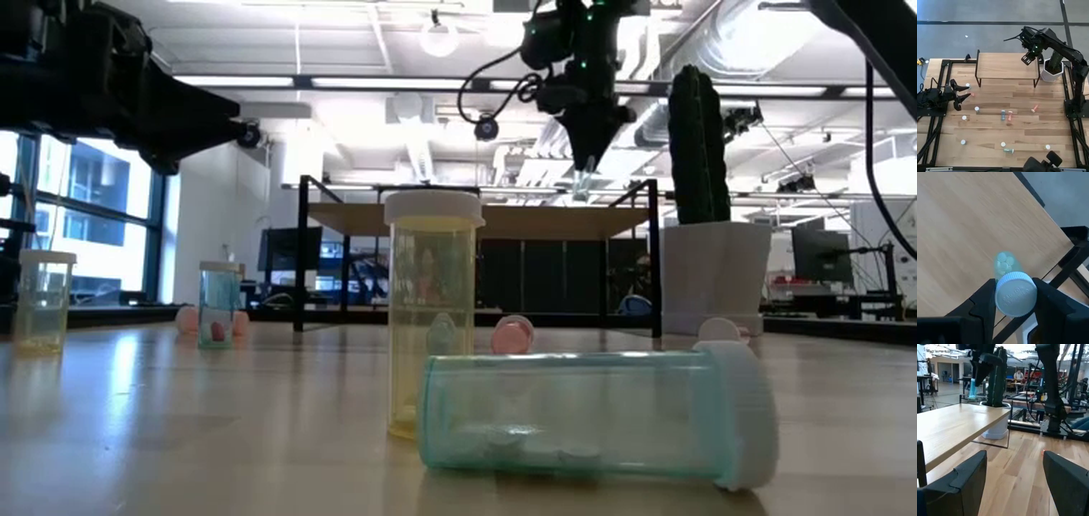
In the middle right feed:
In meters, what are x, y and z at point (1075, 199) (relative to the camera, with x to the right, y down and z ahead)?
(0.557, -0.448, 1.185)

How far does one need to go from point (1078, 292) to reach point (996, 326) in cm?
25.7

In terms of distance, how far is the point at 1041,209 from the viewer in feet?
0.589

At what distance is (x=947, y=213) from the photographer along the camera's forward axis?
164mm

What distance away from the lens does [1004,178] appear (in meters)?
0.168

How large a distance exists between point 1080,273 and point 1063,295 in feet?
1.011

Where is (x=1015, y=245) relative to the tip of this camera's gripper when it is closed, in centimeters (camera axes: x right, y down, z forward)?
(0.6, -3.3, 7.2)

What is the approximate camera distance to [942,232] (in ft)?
0.545

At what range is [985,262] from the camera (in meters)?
0.179

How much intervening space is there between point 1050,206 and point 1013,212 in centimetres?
108.8

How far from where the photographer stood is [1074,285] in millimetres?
362

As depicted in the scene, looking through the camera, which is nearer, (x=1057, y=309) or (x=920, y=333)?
(x=920, y=333)

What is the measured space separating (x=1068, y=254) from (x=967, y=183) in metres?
0.144

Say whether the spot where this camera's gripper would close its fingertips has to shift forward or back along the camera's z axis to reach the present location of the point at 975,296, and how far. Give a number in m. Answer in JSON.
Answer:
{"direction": "back", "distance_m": 0.032}

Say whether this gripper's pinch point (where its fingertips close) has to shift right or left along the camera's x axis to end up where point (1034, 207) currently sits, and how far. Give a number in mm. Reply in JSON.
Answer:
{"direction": "right", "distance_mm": 28}

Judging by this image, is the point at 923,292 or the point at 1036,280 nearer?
the point at 1036,280

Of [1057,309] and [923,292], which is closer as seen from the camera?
[1057,309]

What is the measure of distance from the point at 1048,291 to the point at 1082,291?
1.093ft

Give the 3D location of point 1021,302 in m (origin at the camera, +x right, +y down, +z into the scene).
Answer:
(0.011, 0.025, 0.089)

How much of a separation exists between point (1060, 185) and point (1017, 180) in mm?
1156

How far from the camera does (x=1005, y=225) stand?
0.176 m

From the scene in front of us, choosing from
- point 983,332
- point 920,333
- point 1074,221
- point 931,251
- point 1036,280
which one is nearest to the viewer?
point 920,333

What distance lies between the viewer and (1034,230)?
0.597 ft

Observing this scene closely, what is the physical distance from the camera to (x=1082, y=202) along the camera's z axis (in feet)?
3.930

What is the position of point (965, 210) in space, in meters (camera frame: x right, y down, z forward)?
(-0.041, -0.052, 0.167)

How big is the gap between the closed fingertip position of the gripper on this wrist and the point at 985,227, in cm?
8.7

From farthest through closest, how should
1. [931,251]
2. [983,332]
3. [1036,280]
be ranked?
[931,251]
[1036,280]
[983,332]
